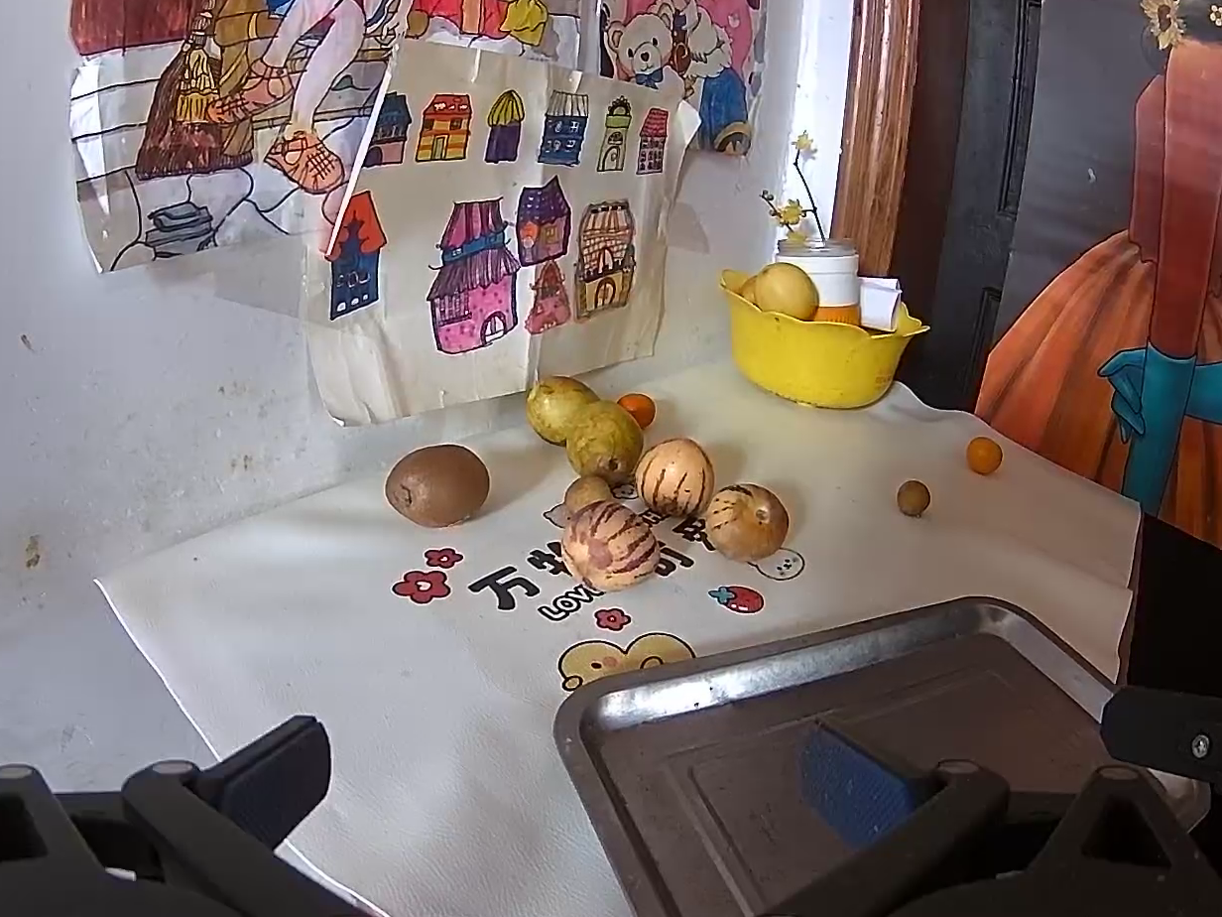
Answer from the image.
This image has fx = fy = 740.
Would pushing the pale yellow fruit near <781, 289> to the left, as seen from the camera, move it toward the brown kiwi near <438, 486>? -> yes
If the picture were rotated 90 degrees to the right, would the brown kiwi sit above or below the pale yellow fruit near <781, 289>? -> above
